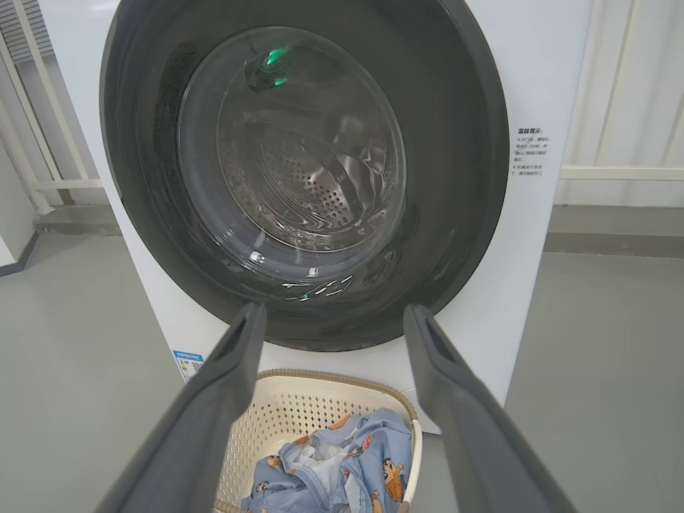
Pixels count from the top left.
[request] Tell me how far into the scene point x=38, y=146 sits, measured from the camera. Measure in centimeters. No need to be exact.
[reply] 137 cm.
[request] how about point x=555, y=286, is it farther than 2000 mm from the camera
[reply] No.
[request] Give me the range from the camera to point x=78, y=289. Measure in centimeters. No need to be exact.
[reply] 111 cm.
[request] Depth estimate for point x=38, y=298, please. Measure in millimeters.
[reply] 1081 mm.
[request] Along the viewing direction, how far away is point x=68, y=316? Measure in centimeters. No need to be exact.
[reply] 98 cm.
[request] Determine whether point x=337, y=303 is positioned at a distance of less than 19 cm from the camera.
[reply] No.
